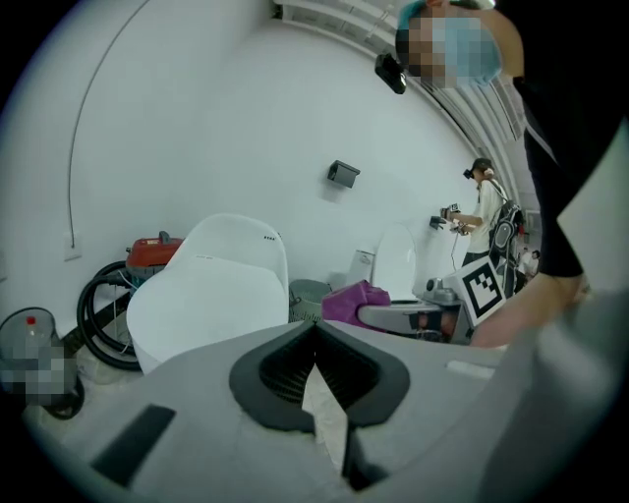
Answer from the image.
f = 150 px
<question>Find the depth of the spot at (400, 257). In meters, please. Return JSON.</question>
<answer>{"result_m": 0.818}</answer>
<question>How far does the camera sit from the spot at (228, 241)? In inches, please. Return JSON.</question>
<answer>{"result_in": 21.7}</answer>
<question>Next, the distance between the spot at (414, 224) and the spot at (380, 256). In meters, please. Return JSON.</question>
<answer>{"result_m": 0.772}</answer>
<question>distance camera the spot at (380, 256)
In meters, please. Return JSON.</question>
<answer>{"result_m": 0.750}</answer>
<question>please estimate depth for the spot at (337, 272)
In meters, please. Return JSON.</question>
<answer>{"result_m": 1.085}</answer>
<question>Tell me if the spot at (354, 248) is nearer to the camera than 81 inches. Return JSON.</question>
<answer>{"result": true}</answer>
